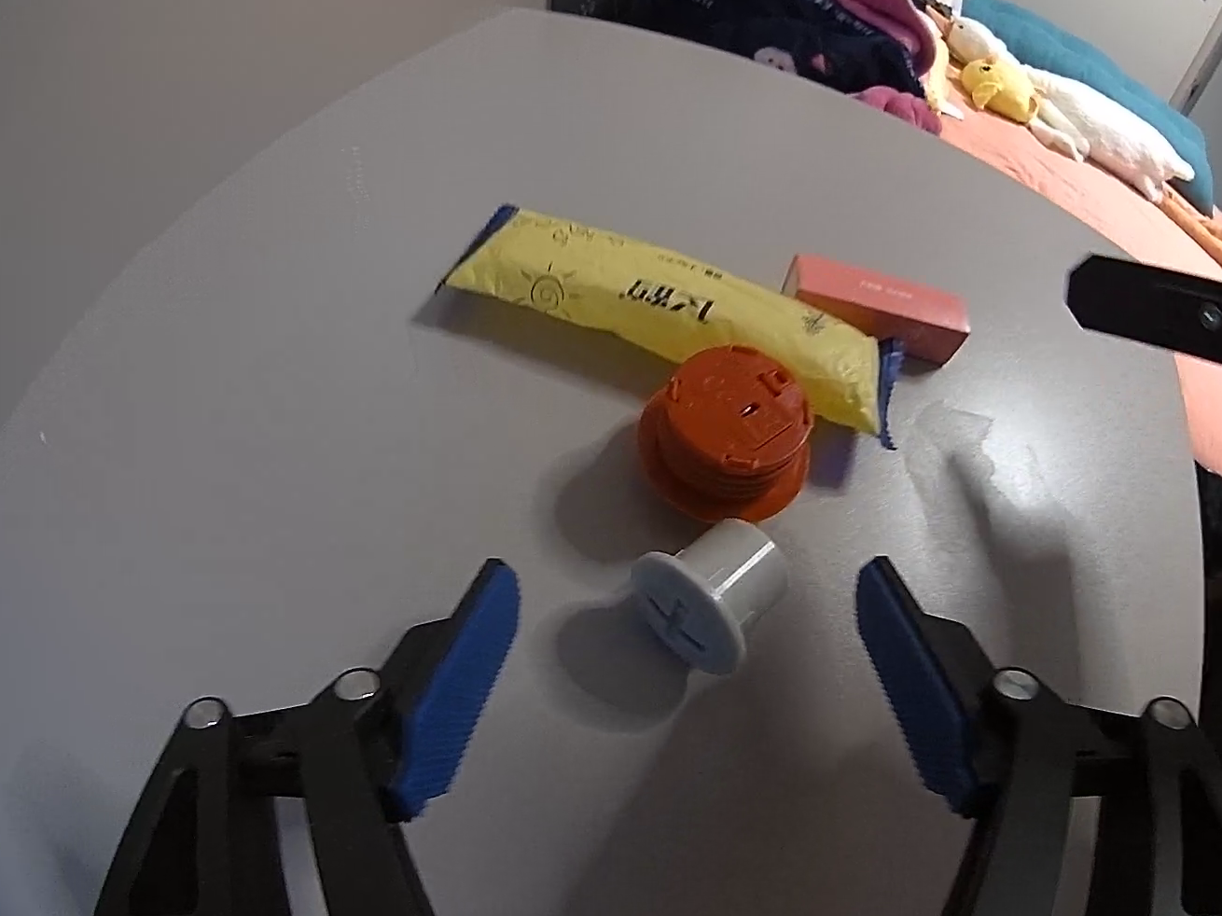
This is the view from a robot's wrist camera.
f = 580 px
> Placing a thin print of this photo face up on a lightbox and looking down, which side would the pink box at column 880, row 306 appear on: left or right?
right
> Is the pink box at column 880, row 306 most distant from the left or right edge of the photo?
left
